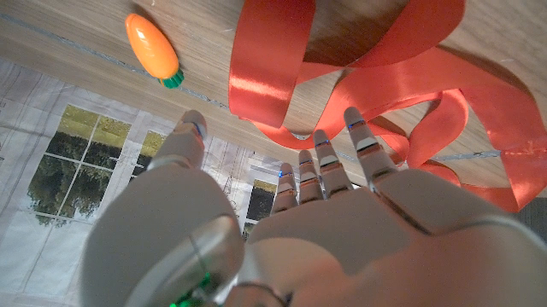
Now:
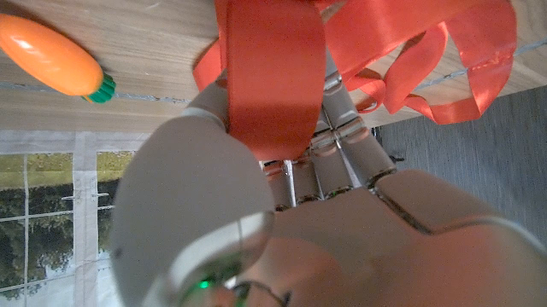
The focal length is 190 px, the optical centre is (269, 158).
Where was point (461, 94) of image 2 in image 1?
[497, 179]
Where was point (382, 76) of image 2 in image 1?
[407, 134]
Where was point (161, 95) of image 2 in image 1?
[212, 98]
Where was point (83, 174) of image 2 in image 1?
[132, 144]
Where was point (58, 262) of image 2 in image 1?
[86, 208]
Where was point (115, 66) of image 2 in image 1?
[188, 66]
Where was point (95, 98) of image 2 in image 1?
[166, 83]
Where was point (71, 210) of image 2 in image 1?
[112, 169]
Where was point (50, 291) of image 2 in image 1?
[71, 230]
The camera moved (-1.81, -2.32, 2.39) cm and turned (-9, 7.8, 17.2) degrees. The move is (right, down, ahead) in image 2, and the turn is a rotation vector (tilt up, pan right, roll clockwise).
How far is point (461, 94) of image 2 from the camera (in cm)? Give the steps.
Match in image 1: (497, 179)
Lens distortion: small
Corrected for the turn = (497, 179) rotated by (9, -7.8, -17.2) degrees = (439, 92)
Shift in x = 439 − 461 = -22 px
Pixels from centre = 439 − 269 = 170 px
Depth = (focal length × move right − pixels from centre × move ahead) ÷ shift = (190 × (-1.81) − 170 × 2.39) ÷ (-22) = (-343.9 − 406.3) ÷ (-22) = -750.2 ÷ (-22) = 34.1 cm
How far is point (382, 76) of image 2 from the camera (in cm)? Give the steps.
Match in image 1: (407, 134)
Lens distortion: small, but non-square pixels can throw off triangulation
Depth ≈ 26.0 cm
